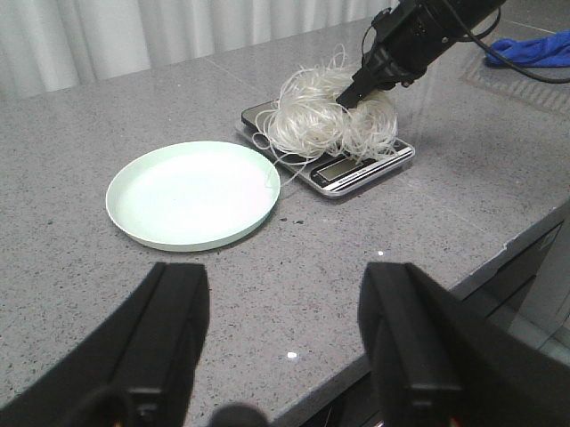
* **further back: the surface at (318, 275) or the surface at (418, 359):** the surface at (318, 275)
* **range the surface at (479, 152) to the surface at (318, 275):** 303 millimeters
* **sensor-to-surface at (200, 166) distance:** 523 millimeters
* **the surface at (167, 252) depth:** 417 millimeters
